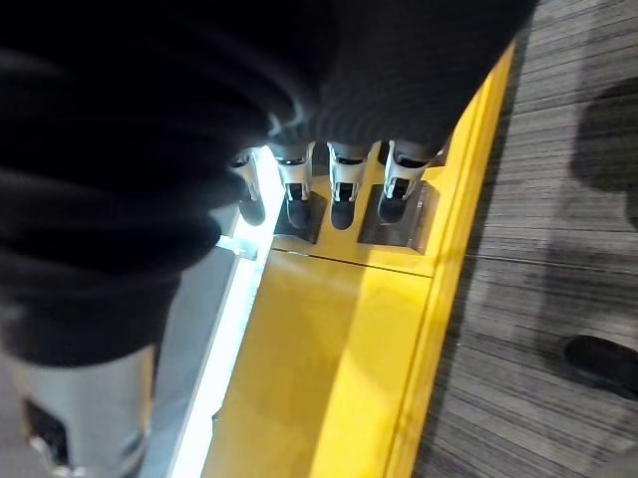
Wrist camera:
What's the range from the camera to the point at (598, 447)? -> 40.7 centimetres, roughly.
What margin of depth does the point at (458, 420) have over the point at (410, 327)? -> Approximately 9.4 centimetres.
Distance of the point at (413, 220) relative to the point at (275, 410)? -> It's about 41.6 centimetres.
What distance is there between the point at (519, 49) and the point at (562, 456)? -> My estimate is 69.1 centimetres.
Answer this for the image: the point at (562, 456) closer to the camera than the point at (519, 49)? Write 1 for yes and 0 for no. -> 1
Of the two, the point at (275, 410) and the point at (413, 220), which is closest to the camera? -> The point at (413, 220) is nearer.
